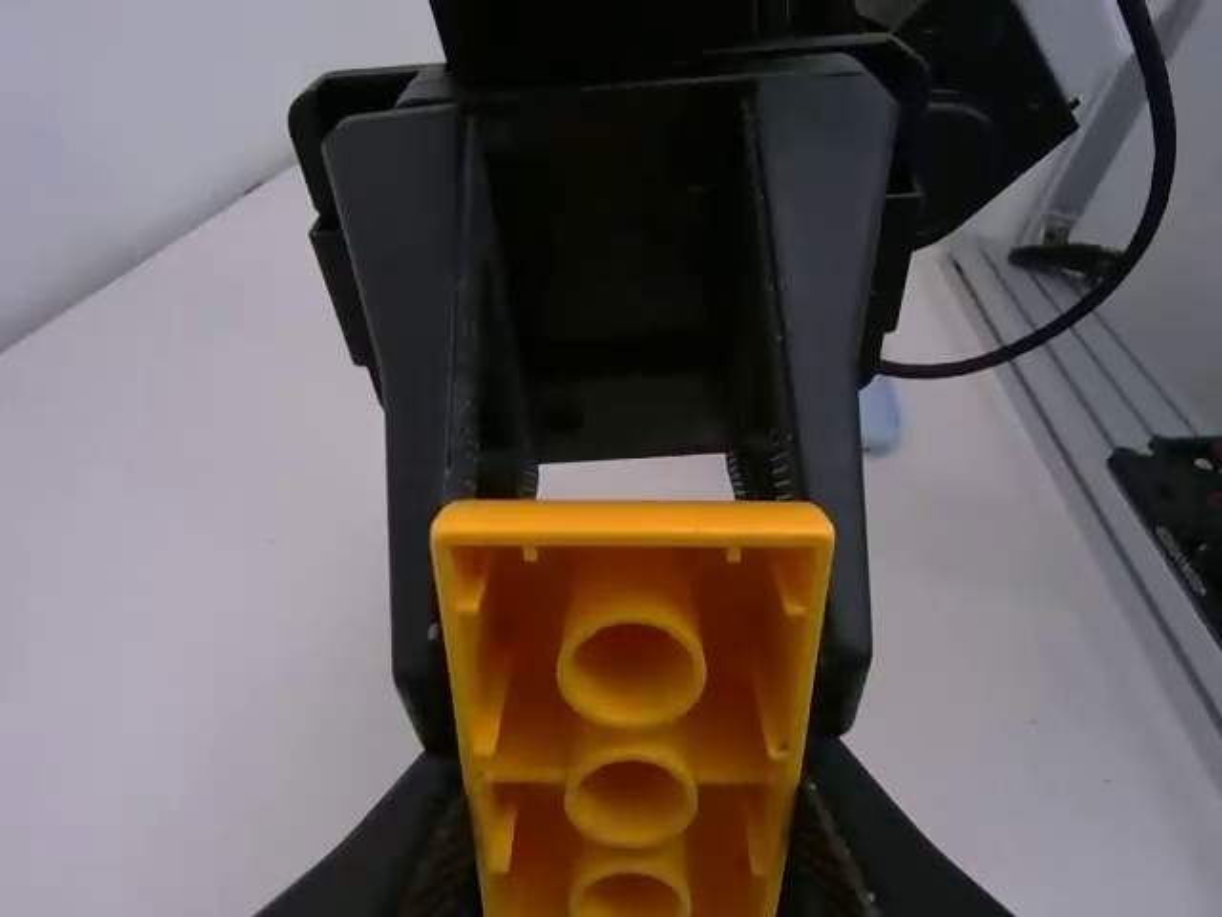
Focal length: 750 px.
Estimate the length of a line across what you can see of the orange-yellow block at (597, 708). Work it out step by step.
Real span ≈ 3.1 cm
Endpoints: (455, 708), (808, 708)
Apparent span = 808 - 455 = 353 px
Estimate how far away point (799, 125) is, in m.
0.096
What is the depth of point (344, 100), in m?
0.120
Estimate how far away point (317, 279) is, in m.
0.557
